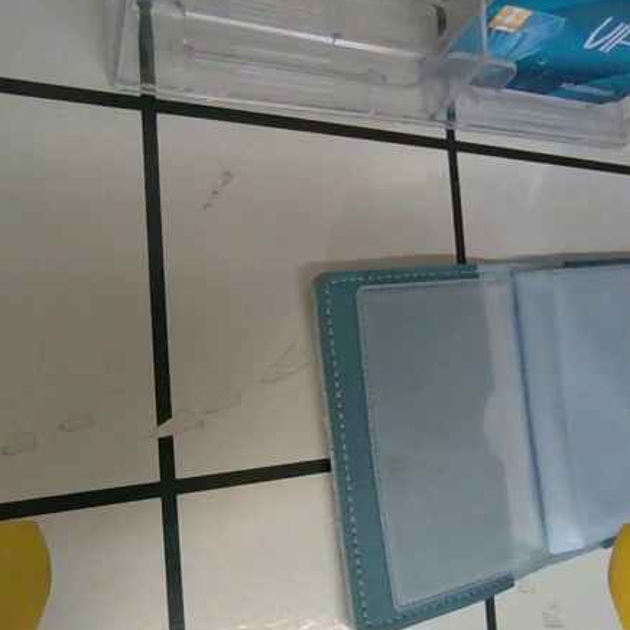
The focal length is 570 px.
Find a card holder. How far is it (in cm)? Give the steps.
Location: (510, 442)
Endpoints: (535, 263), (567, 558)
Apparent size = √((567 - 535)² + (558 - 263)²) = 297 px
True size ≈ 9.9 cm
Distance = focal length · true size / apparent size = 570 · 9.9 / 297 = 19.0 cm
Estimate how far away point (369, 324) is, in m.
0.166
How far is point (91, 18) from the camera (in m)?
0.144
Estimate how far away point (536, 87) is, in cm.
20.2
